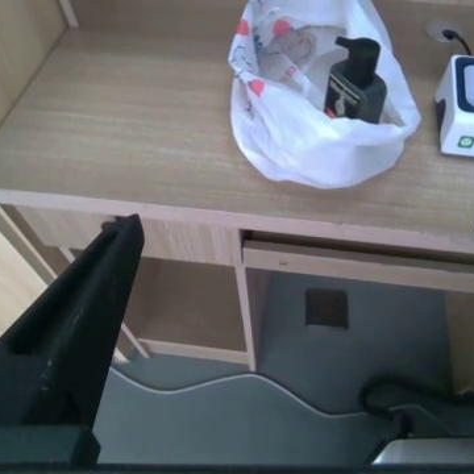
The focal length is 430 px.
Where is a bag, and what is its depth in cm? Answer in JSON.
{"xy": [316, 112], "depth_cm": 42.5}
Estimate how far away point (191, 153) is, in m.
0.524
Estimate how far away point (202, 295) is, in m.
1.077
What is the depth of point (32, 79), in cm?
59.1
